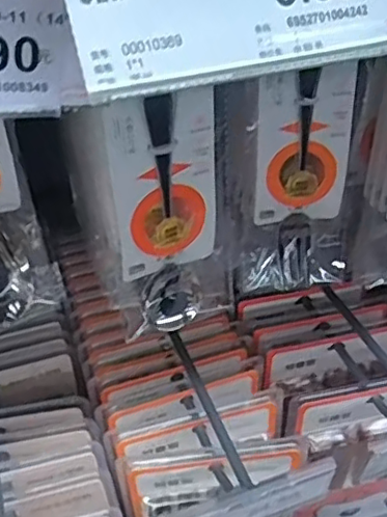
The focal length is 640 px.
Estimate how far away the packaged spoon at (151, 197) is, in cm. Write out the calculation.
Edge pixels: (156, 97), (171, 331)
True size parallel to the image plane: about 12.7 cm
Apparent size = sqrt((171 - 156)^2 + (331 - 97)^2) = 234 px
Distance from the camera = focal length * true size / apparent size = 640 * 12.7 / 234 = 34.7 cm
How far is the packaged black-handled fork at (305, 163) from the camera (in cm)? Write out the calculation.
Edge pixels: (303, 72), (290, 290)
True size parallel to the image plane: about 13.7 cm
Apparent size = sqrt((303 - 290)^2 + (290 - 72)^2) = 218 px
Distance from the camera = focal length * true size / apparent size = 640 * 13.7 / 218 = 40.2 cm
